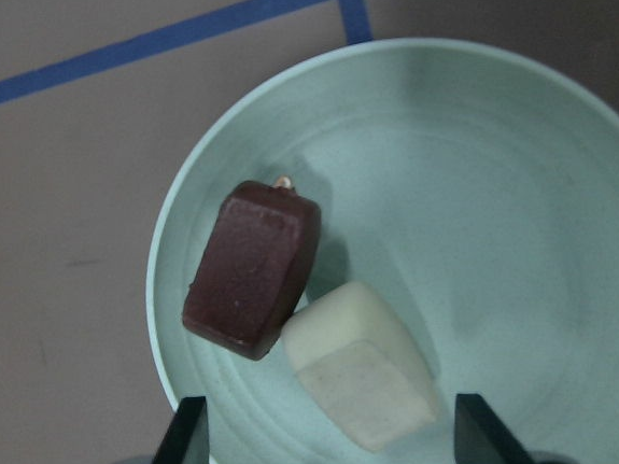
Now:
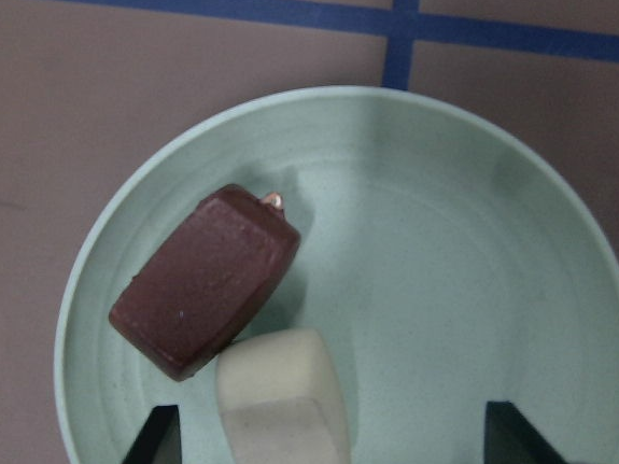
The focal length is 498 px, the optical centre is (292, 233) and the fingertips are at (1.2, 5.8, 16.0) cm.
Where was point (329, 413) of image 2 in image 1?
[387, 348]
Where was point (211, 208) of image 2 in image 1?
[231, 208]
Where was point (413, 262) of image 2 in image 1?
[435, 191]
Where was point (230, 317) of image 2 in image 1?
[277, 293]
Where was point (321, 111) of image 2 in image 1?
[297, 89]
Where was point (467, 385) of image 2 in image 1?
[528, 288]
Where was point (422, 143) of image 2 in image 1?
[400, 82]
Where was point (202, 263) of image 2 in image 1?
[239, 256]
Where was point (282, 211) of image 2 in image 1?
[293, 189]
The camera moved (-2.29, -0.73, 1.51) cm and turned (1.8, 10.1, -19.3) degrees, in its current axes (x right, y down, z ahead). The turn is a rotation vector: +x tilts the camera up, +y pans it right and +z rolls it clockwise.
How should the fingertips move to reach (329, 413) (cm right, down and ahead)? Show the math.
Same point in image 1: (387, 348)
Lens distortion: small
With the camera's turn undone = (387, 348) rotated by (-1.8, -10.1, 19.3) degrees = (255, 373)
Shift in x = 255 - 329 = -74 px
Pixels from centre = 255 - 292 = -37 px
Depth = (focal length * move right - pixels from centre * move ahead) / shift = (498 * (-2.29) - (-37) * 1.51) / (-74) = (-1140.42 - (-55.87)) / (-74) = -1084.55 / (-74) = 14.7 cm
Right of the camera = (x - centre x) * depth / focal length = (329 - 292) * 14.7 / 498 = 1.1 cm
Down from the camera = (y - centre y) * depth / focal length = (413 - 233) * 14.7 / 498 = 5.3 cm
Offset = (right, down, depth) - fingertips = (1.1, 5.3, 14.7) - (1.2, 5.8, 16.0) = (-0.1, -0.5, -1.3) cm
Is that point where the fingertips would close? yes
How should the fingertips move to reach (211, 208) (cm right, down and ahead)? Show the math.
Same point in image 1: (231, 208)
Lens distortion: small
With the camera's turn undone = (231, 208) rotated by (-1.8, -10.1, 19.3) degrees = (151, 188)
Shift in x = 151 - 211 = -60 px
Pixels from centre = 151 - 292 = -141 px
Depth = (focal length * move right - pixels from centre * move ahead) / shift = (498 * (-2.29) - (-141) * 1.51) / (-60) = (-1140.42 - (-212.91)) / (-60) = -927.51 / (-60) = 15.5 cm
Right of the camera = (x - centre x) * depth / focal length = (211 - 292) * 15.5 / 498 = -2.5 cm
Down from the camera = (y - centre y) * depth / focal length = (208 - 233) * 15.5 / 498 = -0.8 cm
Offset = (right, down, depth) - fingertips = (-2.5, -0.8, 15.5) - (1.2, 5.8, 16.0) = (-3.7, -6.6, -0.5) cm
Is that point where the fingertips would close? no
